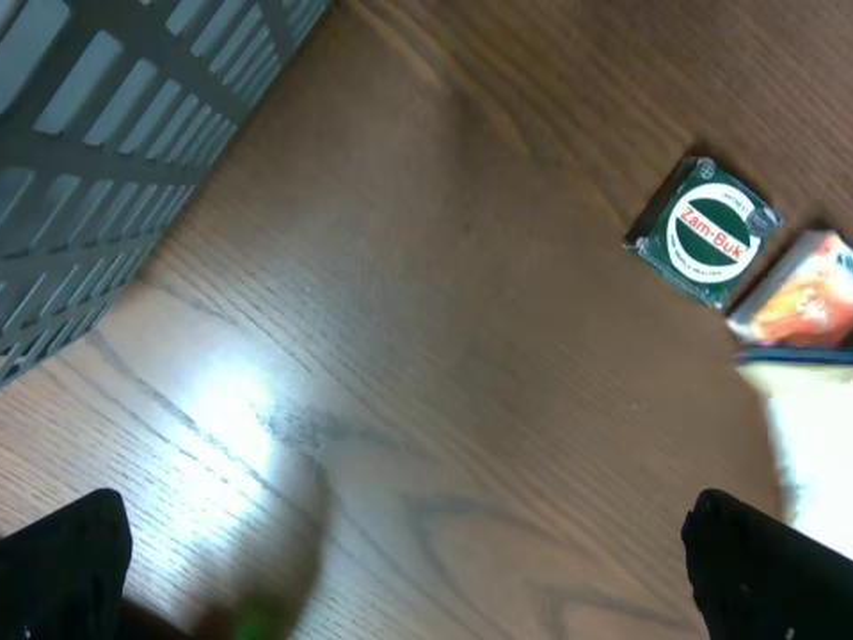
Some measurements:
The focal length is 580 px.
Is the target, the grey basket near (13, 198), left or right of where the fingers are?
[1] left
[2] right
1

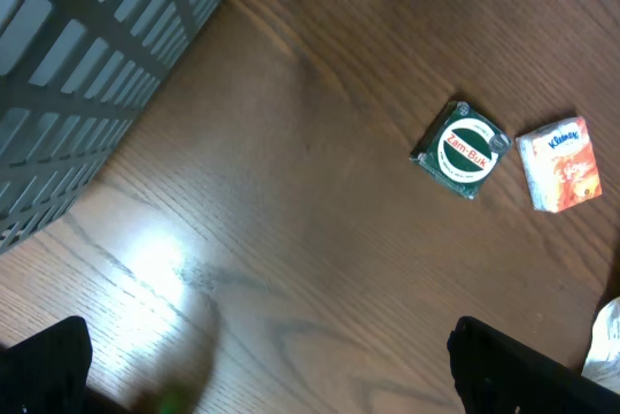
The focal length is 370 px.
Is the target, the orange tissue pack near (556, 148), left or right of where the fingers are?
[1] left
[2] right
2

